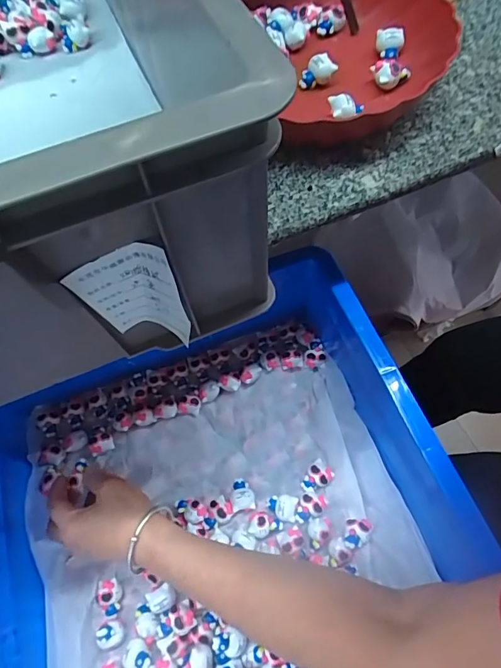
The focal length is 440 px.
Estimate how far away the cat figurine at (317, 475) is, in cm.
47.1
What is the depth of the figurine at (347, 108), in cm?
38.2
